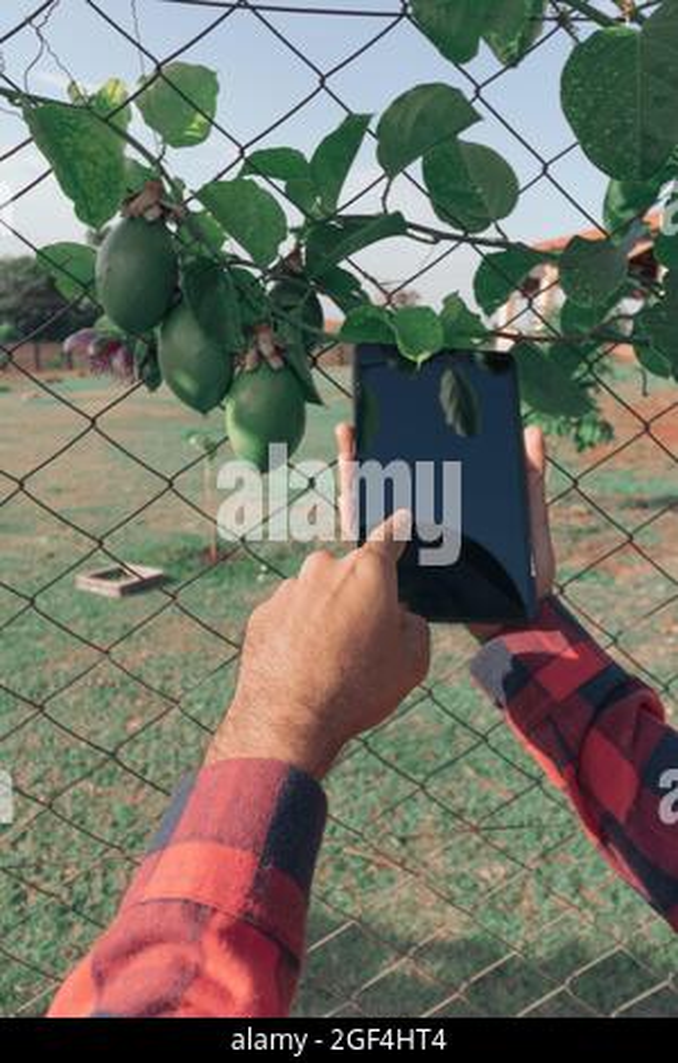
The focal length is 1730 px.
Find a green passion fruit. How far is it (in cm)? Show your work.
Position in the image: (136, 274)
Edge pixels: (134, 333), (141, 218)
Size in the image = sqrt((141 - 134)**2 + (333 - 218)**2) = 115 px
True size ~ 7.3 cm
Distance from the camera = focal length * true size / size in the image = 1730 * 7.3 / 115 = 109.8 cm
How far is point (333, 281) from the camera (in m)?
1.165
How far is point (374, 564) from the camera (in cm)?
99.1
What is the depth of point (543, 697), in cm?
126.7
